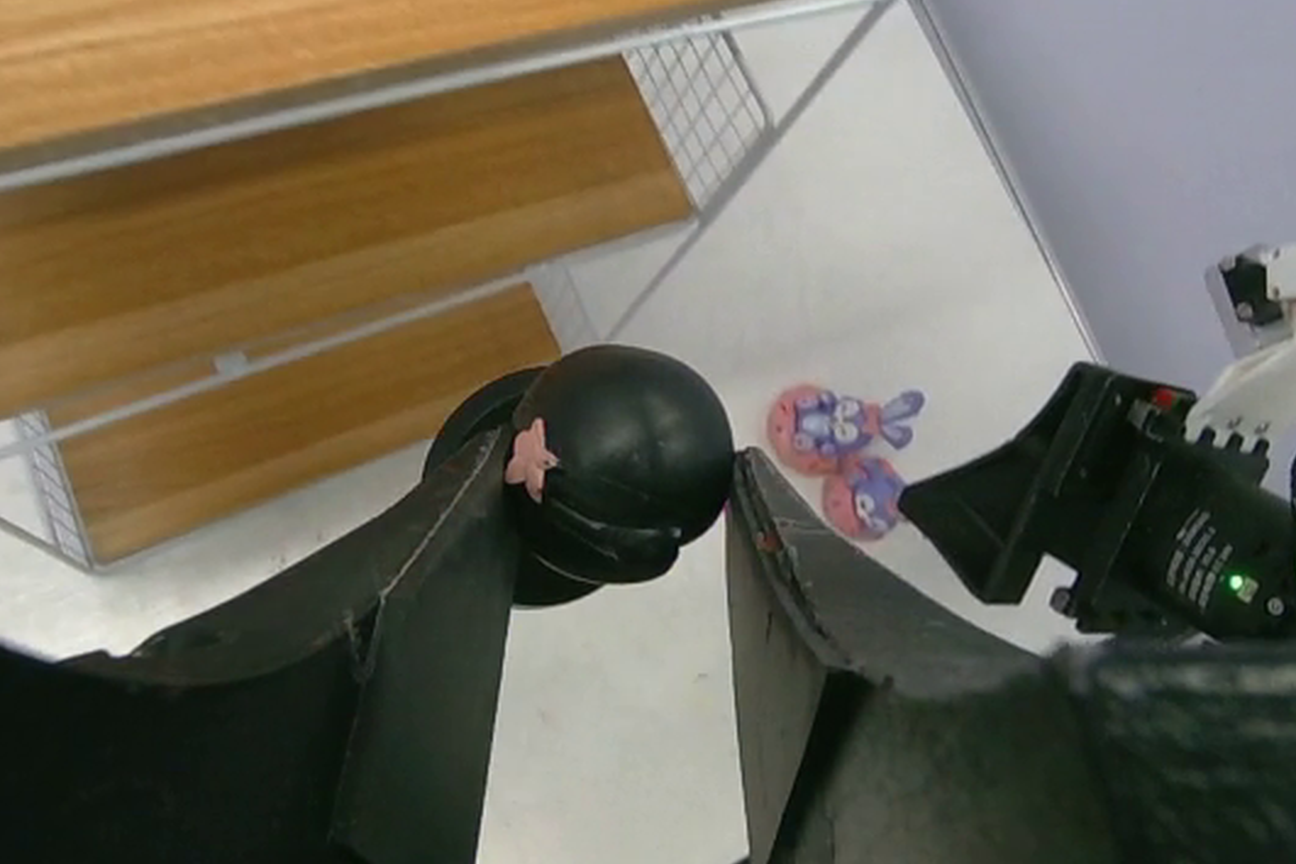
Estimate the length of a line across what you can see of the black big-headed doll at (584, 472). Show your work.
Real span ≈ 3.4 cm
Edge pixels: (516, 522), (706, 384)
Apparent span = √((706 - 516)² + (522 - 384)²) = 235 px
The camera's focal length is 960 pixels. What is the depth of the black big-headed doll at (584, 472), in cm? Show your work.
Distance from the camera = focal length × real span / apparent span = 960 × 3.4 / 235 = 13.9 cm
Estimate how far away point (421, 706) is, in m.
0.088
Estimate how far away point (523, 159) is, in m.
0.395
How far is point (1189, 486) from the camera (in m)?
0.338
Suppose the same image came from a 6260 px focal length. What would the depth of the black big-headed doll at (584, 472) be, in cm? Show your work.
Distance from the camera = focal length × real span / apparent span = 6260 × 3.4 / 235 = 90.6 cm
